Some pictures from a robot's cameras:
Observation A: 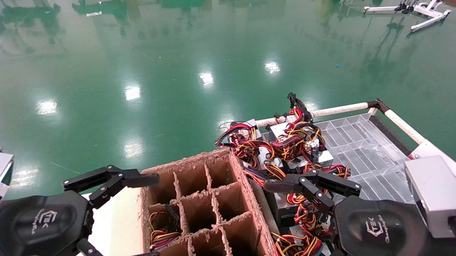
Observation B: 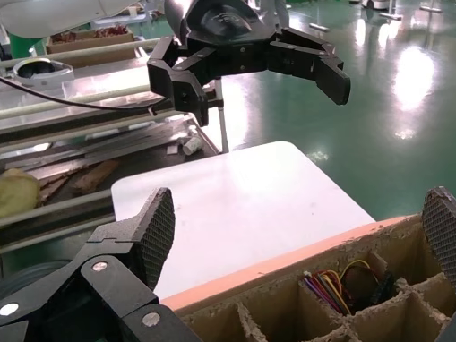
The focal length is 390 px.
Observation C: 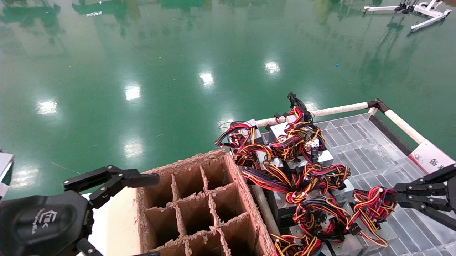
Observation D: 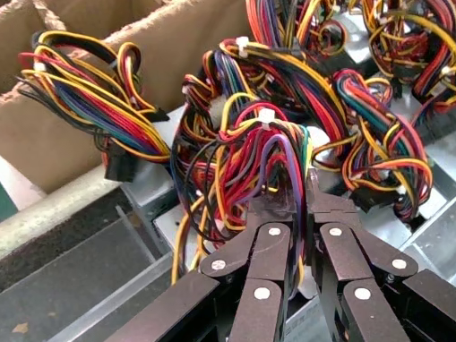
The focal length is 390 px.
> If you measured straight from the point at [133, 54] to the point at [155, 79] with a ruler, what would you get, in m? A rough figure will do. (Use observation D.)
0.04 metres.
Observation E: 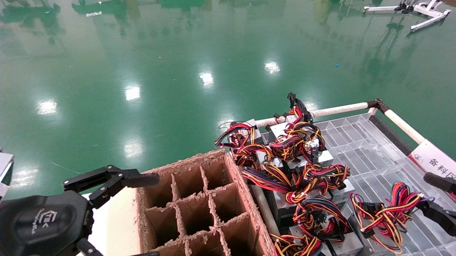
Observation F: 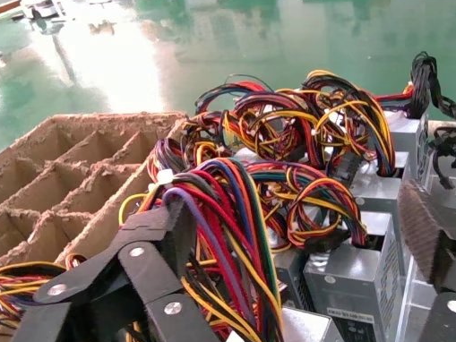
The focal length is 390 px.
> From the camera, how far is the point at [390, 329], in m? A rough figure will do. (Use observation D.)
0.07 metres.
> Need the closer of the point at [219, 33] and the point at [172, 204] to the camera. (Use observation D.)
The point at [172, 204].
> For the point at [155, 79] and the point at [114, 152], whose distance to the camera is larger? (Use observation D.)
The point at [155, 79].
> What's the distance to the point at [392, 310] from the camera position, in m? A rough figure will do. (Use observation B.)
0.39 metres.
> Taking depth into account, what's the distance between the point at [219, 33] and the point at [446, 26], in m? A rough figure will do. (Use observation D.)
0.20 metres.
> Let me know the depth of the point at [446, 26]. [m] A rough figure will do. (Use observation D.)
0.28 metres.
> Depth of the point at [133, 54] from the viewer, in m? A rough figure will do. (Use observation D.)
0.32 metres.
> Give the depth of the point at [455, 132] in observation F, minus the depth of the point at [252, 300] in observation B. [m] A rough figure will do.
0.08 metres.
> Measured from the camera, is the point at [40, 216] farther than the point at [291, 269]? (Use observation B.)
Yes.
